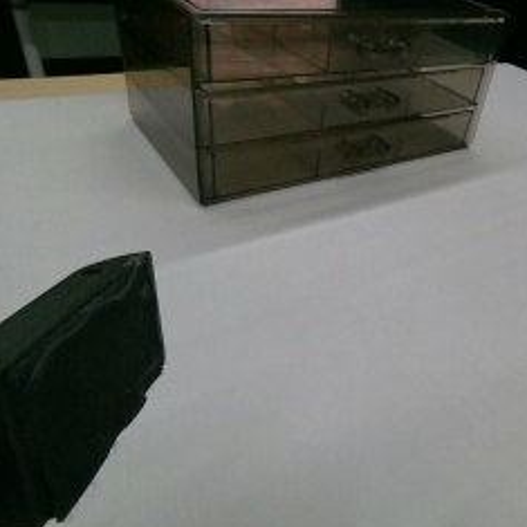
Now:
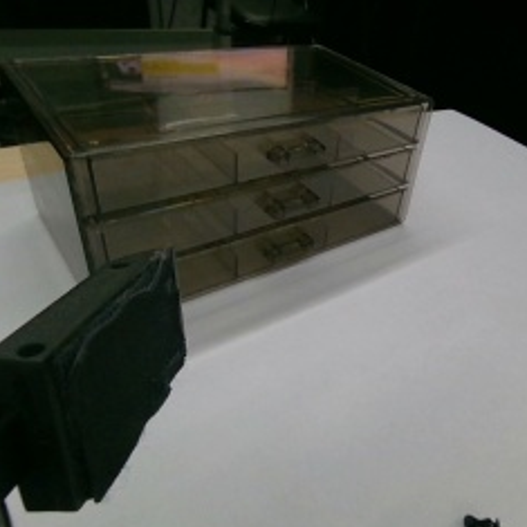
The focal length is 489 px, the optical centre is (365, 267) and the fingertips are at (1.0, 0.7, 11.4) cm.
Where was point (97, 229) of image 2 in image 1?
[206, 99]
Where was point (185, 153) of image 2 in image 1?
[287, 33]
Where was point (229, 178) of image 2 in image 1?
[322, 66]
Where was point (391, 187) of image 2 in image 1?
[462, 106]
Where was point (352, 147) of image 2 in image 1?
[433, 54]
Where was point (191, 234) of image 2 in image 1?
[283, 121]
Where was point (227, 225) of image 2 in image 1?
[315, 117]
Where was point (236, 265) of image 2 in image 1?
[319, 163]
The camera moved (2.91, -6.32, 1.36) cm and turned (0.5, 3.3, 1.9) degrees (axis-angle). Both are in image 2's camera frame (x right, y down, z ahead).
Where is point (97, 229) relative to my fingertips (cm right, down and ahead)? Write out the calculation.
Match in image 1: (206, 99)
Lens distortion: small
Corrected for the turn = (206, 99) rotated by (-0.5, -3.3, -1.9) degrees = (169, 106)
Parallax in y = 106 − 229 = -123 px
Pixels from centre = 106 − 267 = -161 px
Depth = (focal length × move down − pixels from centre × move ahead) / parallax = (489 × (-6.32) − (-161) × 1.36) / (-123) = (-3090.48 − (-218.96)) / (-123) = -2871.52 / (-123) = 23.3 cm
Right of the camera = (x − centre x) × depth / focal length = (97 − 365) × 23.3 / 489 = -12.8 cm
Down from the camera = (y − centre y) × depth / focal length = (229 − 267) × 23.3 / 489 = -1.8 cm
Offset = (right, down, depth) − fingertips = (-12.8, -1.8, 23.3) − (1.0, 0.7, 11.4) = (-13.8, -2.5, 11.9) cm
Would the fingertips close on that exact spot? no
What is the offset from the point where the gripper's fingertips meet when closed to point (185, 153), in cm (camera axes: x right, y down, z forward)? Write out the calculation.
Match in image 1: (287, 33)
Lens distortion: small
Corrected for the turn = (287, 33) rotated by (-0.5, -3.3, -1.9) degrees = (250, 39)
Parallax in y = 39 − 153 = -114 px
Pixels from centre = 39 − 267 = -228 px
Depth = (focal length × move down − pixels from centre × move ahead) / parallax = (489 × (-6.32) − (-228) × 1.36) / (-114) = (-3090.48 − (-310.08)) / (-114) = -2780.4 / (-114) = 24.4 cm
Right of the camera = (x − centre x) × depth / focal length = (185 − 365) × 24.4 / 489 = -9.0 cm
Down from the camera = (y − centre y) × depth / focal length = (153 − 267) × 24.4 / 489 = -5.7 cm
Offset = (right, down, depth) − fingertips = (-9.0, -5.7, 24.4) − (1.0, 0.7, 11.4) = (-10.0, -6.4, 13.0) cm
Would the fingertips close on that exact spot? no
